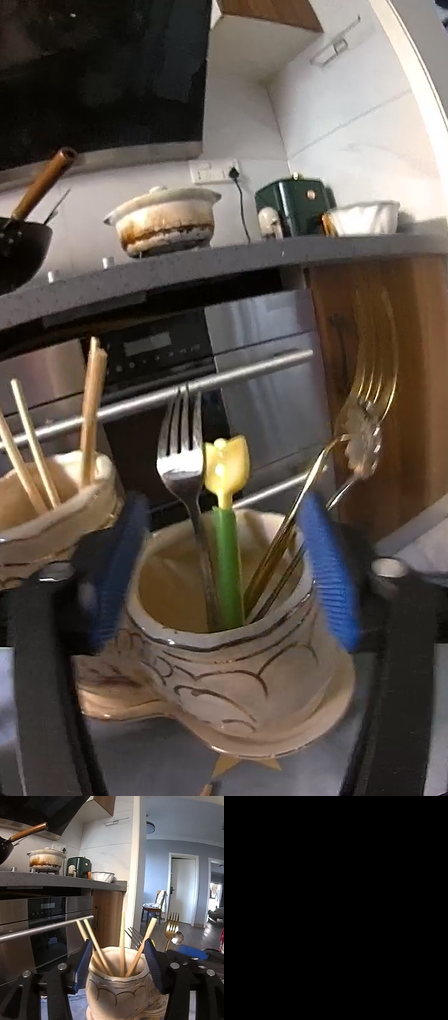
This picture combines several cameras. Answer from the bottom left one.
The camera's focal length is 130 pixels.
Question: Has the steel oven near x=37, y=924 got more than 68 cm of space between it and the camera?
Answer: no

Question: I'm wondering how far the surface at x=188, y=886 is from the steel oven near x=37, y=924.
Answer: 380 cm

Question: Pick the nearer of the surface at x=81, y=821 and the surface at x=196, y=935.
Answer: the surface at x=81, y=821

Question: Quick check: how far is the surface at x=59, y=877 from the surface at x=196, y=935?
Answer: 284 cm

